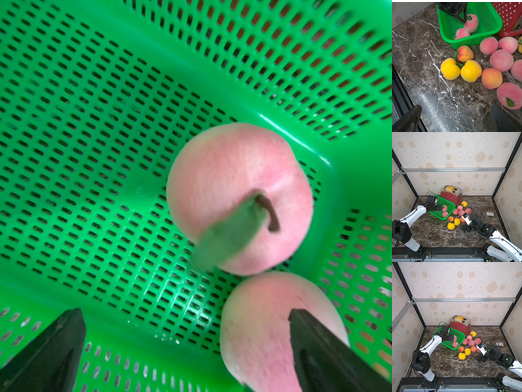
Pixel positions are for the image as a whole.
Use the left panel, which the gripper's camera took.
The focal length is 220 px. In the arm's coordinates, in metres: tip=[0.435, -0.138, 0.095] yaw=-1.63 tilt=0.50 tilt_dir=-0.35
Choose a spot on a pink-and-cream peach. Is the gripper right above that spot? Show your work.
Pink-and-cream peach: at (257, 339)
Where the gripper would land: (170, 265)
Gap right in the picture: about 0.044 m
Gap up in the picture: about -0.024 m
Picture right, in the arm's axes = (cos(yaw), sin(yaw)) = (cos(-1.63), sin(-1.63)) = (-0.059, -0.998)
Picture up, in the arm's axes = (-sin(yaw), cos(yaw)) = (0.998, -0.059)
Move = gap right * picture right + gap up * picture up = 0.044 * (-0.059, -0.998) + (-0.024) * (0.998, -0.059) = (-0.027, -0.042) m
Goal = tip + move = (0.435, -0.138) + (-0.027, -0.042) = (0.408, -0.180) m
Distance to move = sqrt((-0.027)^2 + (-0.042)^2) = 0.050 m
Lined up (within 0.02 m)? 0.050 >= 0.02, so no
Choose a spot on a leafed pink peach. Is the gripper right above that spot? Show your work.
Leafed pink peach: at (238, 196)
Where the gripper would land: (170, 265)
Gap right in the picture: about 0.027 m
Gap up in the picture: about 0.050 m
Picture right, in the arm's axes = (cos(yaw), sin(yaw)) = (cos(-1.63), sin(-1.63)) = (-0.059, -0.998)
Picture up, in the arm's axes = (-sin(yaw), cos(yaw)) = (0.998, -0.059)
Move = gap right * picture right + gap up * picture up = 0.027 * (-0.059, -0.998) + 0.050 * (0.998, -0.059) = (0.048, -0.030) m
Goal = tip + move = (0.435, -0.138) + (0.048, -0.030) = (0.483, -0.168) m
Distance to move = sqrt(0.048^2 + (-0.030)^2) = 0.057 m
Lined up (within 0.02 m)? 0.057 >= 0.02, so no
